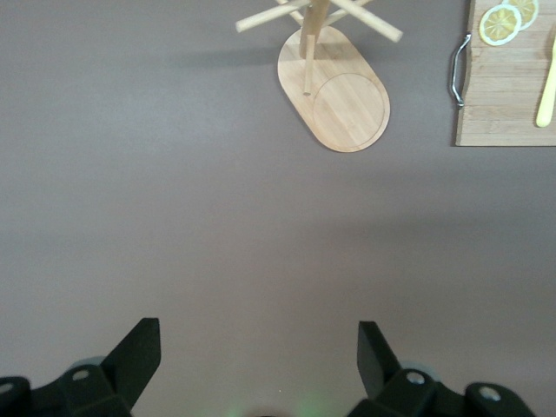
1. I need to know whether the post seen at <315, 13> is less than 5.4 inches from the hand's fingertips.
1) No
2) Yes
1
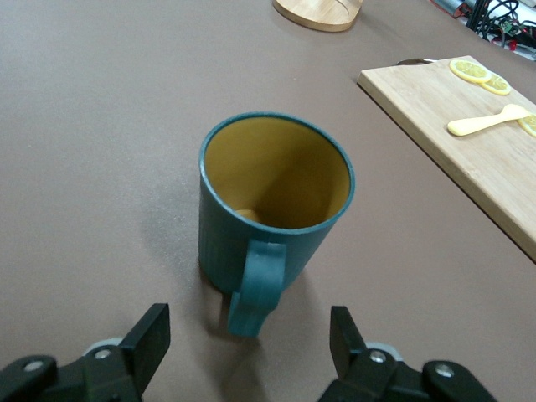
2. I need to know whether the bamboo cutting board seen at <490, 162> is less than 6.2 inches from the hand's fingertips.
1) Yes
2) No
2
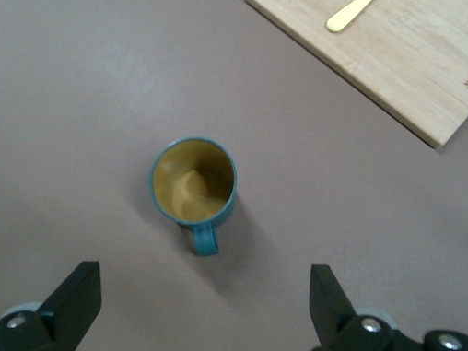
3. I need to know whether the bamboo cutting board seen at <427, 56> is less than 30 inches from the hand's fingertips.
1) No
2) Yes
2
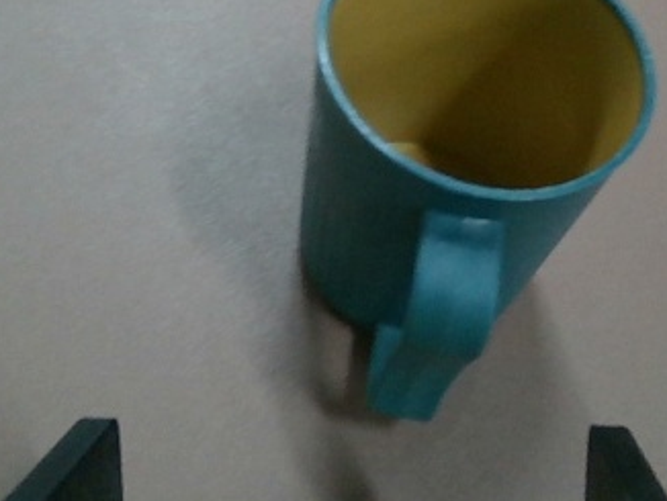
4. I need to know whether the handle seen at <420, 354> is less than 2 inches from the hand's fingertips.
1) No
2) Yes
2
